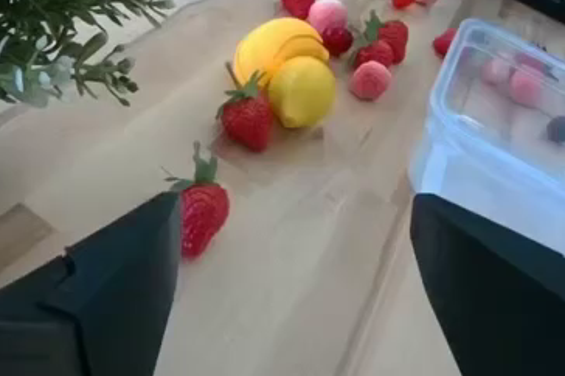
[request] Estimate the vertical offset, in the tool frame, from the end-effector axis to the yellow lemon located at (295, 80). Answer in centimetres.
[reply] The TCP, moving up or down in gripper coordinates to center on the yellow lemon located at (295, 80), needs to go 2.2 centimetres down.
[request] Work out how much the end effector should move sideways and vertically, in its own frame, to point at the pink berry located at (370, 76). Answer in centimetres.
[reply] The in-plane displacement from the gripper axis to the pink berry located at (370, 76) amounts to 7.0 centimetres right and 3.1 centimetres down.
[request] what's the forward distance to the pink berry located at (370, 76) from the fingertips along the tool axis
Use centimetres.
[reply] Roughly 24.1 centimetres ahead of the tips.
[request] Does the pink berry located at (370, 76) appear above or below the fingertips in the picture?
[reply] In the picture, the pink berry located at (370, 76) is above the fingertips.
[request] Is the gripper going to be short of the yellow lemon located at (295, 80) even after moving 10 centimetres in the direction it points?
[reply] Yes
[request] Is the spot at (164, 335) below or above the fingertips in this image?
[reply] In the image, the spot at (164, 335) is below the fingertips.
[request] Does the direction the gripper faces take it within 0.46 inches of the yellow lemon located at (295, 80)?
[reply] No
